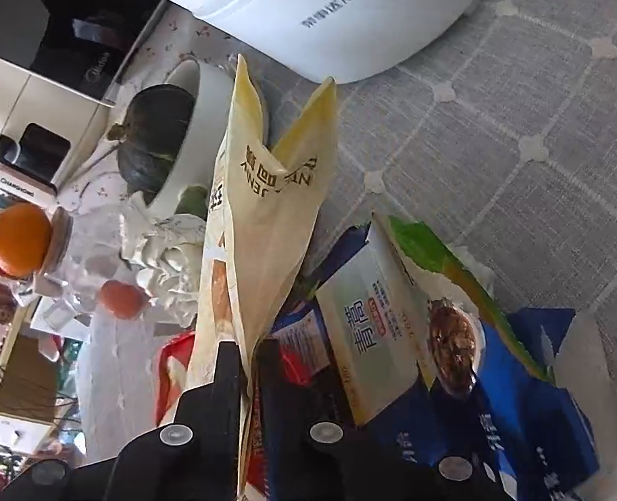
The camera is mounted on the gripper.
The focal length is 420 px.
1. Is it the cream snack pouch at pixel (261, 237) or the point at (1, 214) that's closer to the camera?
the cream snack pouch at pixel (261, 237)
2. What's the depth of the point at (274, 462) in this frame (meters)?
0.075 meters
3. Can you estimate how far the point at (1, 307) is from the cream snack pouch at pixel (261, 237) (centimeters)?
83.2 centimeters
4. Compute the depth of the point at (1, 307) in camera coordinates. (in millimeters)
677 millimeters
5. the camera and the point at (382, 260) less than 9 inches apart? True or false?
true
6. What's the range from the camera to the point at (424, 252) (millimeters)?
148 millimeters
